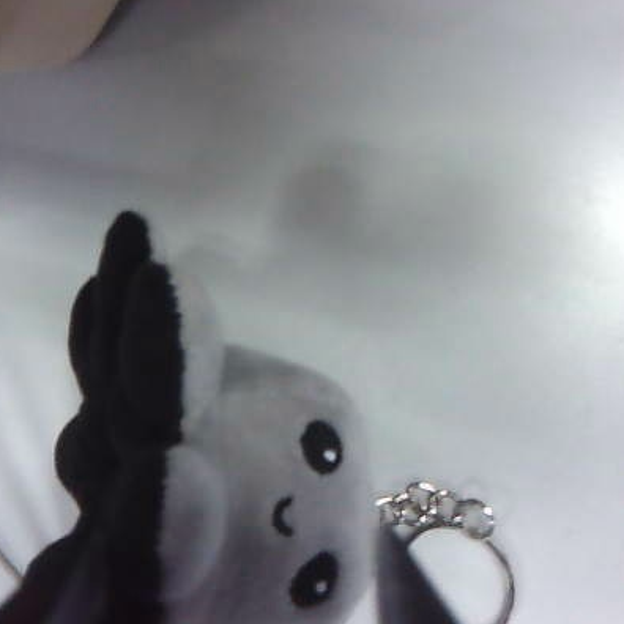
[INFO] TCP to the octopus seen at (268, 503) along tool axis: 14 mm
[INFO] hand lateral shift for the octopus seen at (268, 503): right: 3 mm
